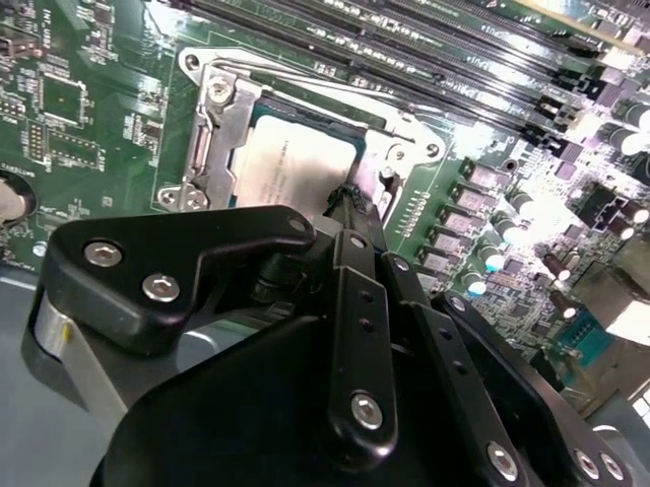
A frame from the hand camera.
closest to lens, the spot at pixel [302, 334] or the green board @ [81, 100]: spot at pixel [302, 334]
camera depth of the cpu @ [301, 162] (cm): 15
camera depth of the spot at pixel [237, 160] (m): 0.15
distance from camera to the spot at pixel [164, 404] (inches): 2
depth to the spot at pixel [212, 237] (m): 0.09
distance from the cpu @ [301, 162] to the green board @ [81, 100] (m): 0.09
